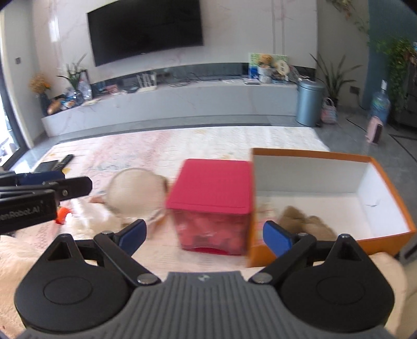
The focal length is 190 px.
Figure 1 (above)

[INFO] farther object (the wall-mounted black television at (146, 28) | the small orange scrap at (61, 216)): The wall-mounted black television
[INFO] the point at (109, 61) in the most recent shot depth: 1.59 metres
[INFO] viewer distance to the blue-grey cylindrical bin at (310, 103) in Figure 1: 1.43 metres
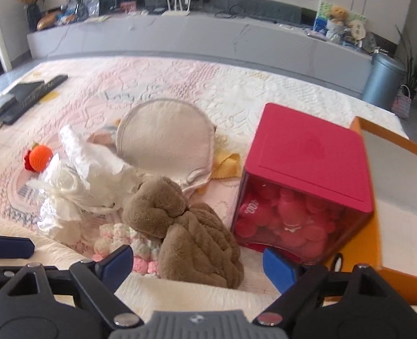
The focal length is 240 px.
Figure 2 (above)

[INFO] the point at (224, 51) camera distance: 1.61 metres
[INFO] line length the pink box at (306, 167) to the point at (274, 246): 0.10 metres
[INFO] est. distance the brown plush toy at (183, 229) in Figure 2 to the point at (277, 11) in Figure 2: 1.90 metres
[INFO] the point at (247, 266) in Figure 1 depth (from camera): 0.28 metres
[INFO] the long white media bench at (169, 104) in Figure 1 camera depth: 1.74 metres
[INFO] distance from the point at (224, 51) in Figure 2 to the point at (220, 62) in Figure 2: 0.10 metres
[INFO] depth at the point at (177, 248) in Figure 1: 0.33 metres
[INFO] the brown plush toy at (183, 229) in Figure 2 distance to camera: 0.19 metres
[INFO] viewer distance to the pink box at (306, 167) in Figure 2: 0.19 metres
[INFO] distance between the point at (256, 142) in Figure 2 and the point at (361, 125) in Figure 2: 0.17 metres
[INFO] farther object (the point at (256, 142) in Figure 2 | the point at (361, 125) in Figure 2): The point at (361, 125) in Figure 2
